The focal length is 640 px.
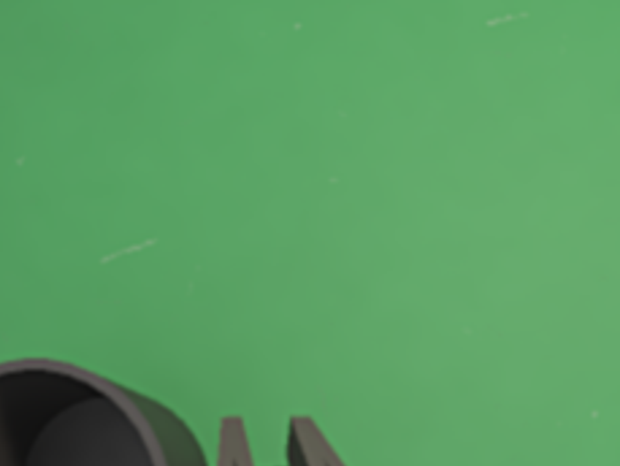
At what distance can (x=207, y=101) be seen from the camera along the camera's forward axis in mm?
276

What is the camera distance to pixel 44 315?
0.24 meters

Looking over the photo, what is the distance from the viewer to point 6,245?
0.25m

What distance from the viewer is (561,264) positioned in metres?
0.26

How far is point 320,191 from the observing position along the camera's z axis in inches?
10.35
